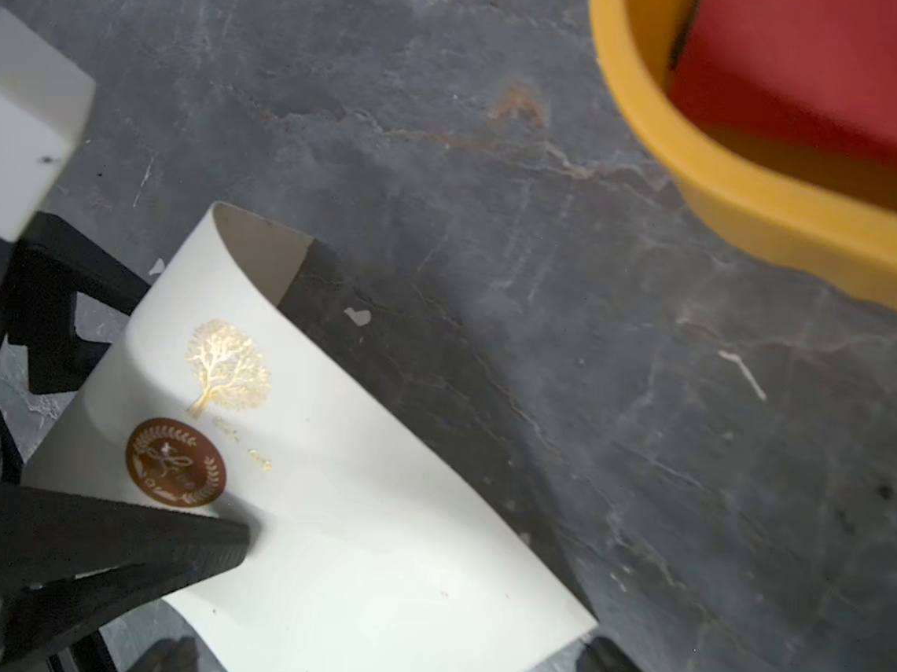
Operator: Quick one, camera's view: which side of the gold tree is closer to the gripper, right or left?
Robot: Right.
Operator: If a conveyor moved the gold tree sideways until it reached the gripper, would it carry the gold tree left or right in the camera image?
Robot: Right.
